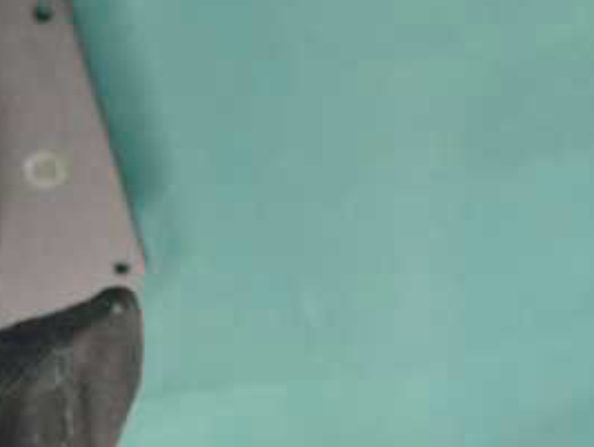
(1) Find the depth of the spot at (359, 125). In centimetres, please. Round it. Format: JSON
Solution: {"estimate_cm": 43}
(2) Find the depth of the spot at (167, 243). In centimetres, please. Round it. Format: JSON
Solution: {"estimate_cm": 44}
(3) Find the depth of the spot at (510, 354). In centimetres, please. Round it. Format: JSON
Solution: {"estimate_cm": 46}
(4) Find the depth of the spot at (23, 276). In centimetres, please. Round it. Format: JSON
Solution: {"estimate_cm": 43}
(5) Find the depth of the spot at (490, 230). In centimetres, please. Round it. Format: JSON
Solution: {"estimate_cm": 44}
